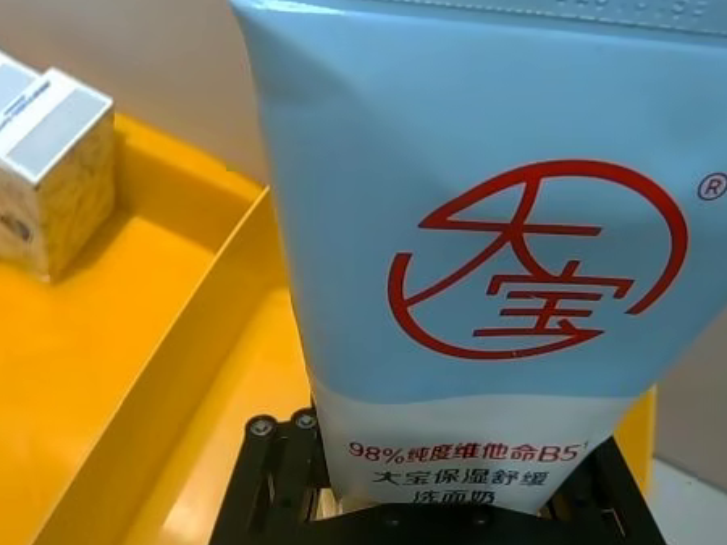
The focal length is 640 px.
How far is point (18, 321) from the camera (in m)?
0.343
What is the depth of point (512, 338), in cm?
8.6
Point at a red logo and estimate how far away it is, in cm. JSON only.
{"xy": [554, 288], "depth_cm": 8.0}
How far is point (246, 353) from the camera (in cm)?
36.9
